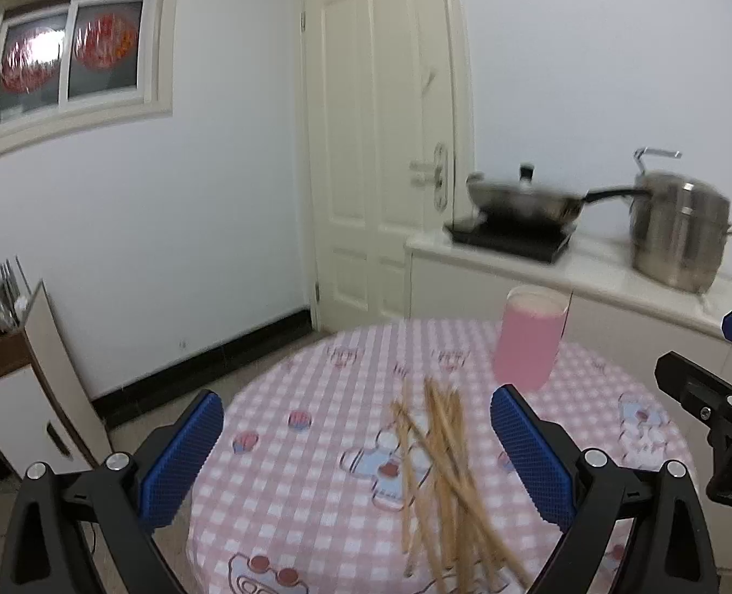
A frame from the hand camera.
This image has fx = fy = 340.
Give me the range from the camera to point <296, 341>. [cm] 189.6
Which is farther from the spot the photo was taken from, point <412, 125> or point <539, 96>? point <412, 125>
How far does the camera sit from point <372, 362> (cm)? 46.2
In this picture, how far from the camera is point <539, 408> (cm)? 35.0
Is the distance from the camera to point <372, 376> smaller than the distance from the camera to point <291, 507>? no
